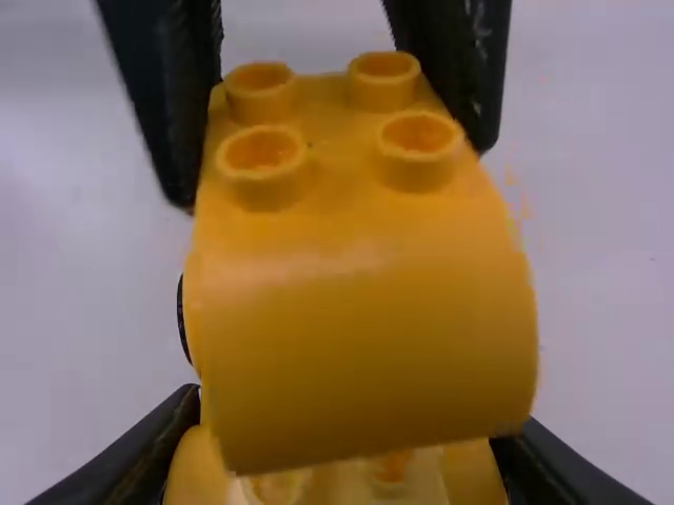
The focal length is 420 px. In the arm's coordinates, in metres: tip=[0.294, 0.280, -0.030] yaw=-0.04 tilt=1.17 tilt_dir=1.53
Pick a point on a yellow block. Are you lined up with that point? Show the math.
Yellow block: at (359, 295)
Where the gripper would land if it went straight down: (341, 408)
Gap right in the image ≈ 0.002 m
Gap up in the image ≈ -0.013 m (as if seen from straight overhead; perspective puts the point's pixel above the landing spot)
Image right, in the arm's axes = (cos(yaw), sin(yaw)) = (cos(-0.04), sin(-0.04)) = (0.999, -0.040)
Image up, in the arm's axes = (-sin(yaw), cos(yaw)) = (0.040, 0.999)
Move = gap right × image right + gap up × image up = 0.002 × (0.999, -0.040) + (-0.013) × (0.040, 0.999) = (0.001, -0.013) m
Target = tip + move = (0.294, 0.280) + (0.001, -0.013) = (0.295, 0.267) m
Length of the move = √(0.001² + (-0.013)²) = 0.013 m
Lined up (within 0.02 m)? 0.013 < 0.02, so yes
